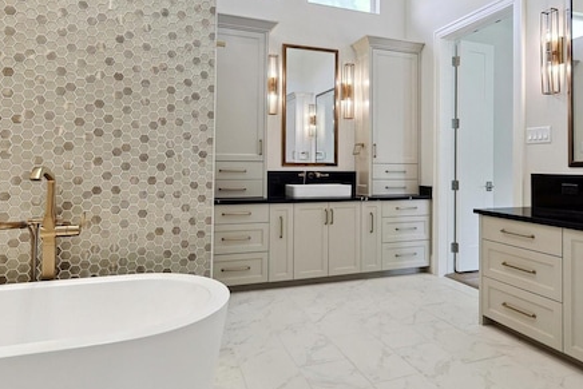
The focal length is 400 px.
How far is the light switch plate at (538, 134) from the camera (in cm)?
307.6
